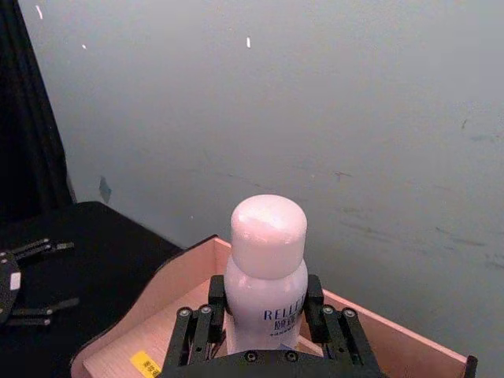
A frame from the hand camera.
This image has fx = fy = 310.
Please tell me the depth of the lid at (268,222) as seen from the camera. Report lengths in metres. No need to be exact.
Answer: around 0.13m
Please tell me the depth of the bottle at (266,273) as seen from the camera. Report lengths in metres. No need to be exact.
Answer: around 0.13m
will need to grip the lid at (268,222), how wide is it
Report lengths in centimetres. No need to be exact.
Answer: around 3cm
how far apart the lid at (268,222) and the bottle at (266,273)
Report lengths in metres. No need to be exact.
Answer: around 0.02m
